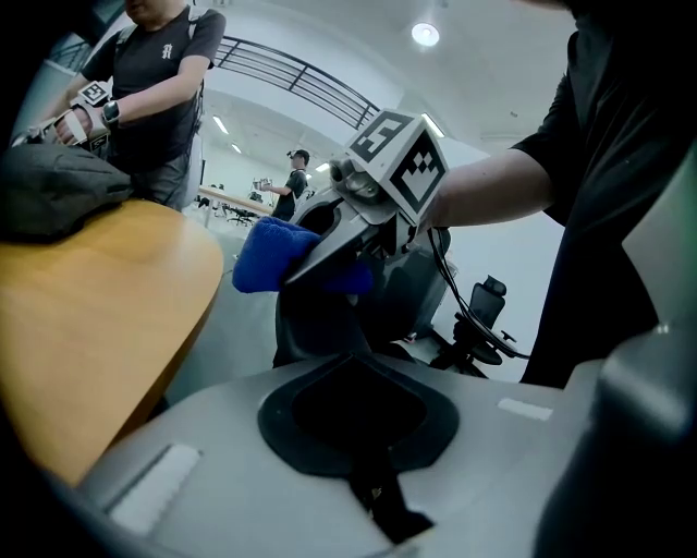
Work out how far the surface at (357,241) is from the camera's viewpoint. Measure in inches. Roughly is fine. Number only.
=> 6
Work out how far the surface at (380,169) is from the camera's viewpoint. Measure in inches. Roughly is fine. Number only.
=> 4
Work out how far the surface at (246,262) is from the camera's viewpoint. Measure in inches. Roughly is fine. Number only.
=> 5
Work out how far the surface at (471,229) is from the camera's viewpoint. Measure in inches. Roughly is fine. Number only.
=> 78
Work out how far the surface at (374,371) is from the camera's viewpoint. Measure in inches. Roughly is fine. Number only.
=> 4
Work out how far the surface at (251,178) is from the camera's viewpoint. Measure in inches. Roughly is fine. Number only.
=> 163
